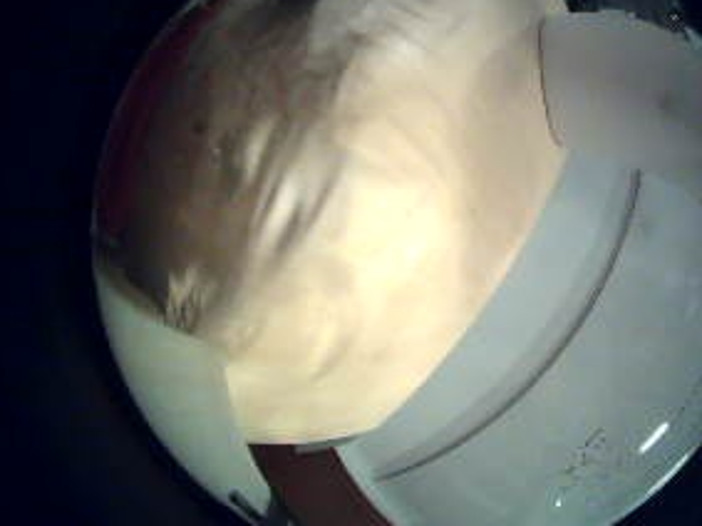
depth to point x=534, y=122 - 7.3 centimetres.
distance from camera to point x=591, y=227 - 23.3 centimetres.
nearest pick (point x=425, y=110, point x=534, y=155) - Point x=425, y=110.
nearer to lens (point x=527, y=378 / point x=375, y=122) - Point x=375, y=122.
